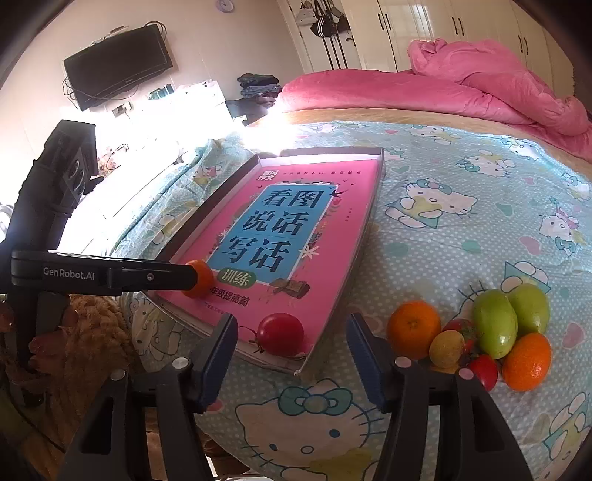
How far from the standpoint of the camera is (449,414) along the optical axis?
0.164 ft

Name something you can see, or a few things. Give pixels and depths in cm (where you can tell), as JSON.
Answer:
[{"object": "red tomato", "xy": [280, 334], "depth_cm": 14.5}, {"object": "tray", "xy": [370, 222]}, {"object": "TV", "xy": [118, 67]}, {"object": "pink duvet", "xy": [481, 85]}]

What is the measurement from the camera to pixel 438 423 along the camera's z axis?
0.10m

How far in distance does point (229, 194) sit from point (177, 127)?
1.23 meters

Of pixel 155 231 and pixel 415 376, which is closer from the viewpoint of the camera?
pixel 415 376

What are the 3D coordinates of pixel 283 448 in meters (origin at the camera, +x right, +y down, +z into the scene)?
(-0.007, 0.134, 0.119)

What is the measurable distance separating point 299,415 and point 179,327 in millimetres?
153

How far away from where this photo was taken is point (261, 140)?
0.54 metres

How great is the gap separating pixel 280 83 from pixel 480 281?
301.7 cm

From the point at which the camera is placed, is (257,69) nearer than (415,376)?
No

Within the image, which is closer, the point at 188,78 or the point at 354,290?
the point at 354,290

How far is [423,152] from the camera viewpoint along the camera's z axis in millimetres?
313

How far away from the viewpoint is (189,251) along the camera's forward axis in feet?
0.93

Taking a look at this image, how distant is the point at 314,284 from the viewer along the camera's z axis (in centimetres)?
19.5

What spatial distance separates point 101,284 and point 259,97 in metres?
1.94

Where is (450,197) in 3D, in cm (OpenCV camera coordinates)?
(19.6, -7.7, 22.8)

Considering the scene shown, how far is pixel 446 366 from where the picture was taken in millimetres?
106

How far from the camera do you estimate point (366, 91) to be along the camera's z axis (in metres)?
0.57
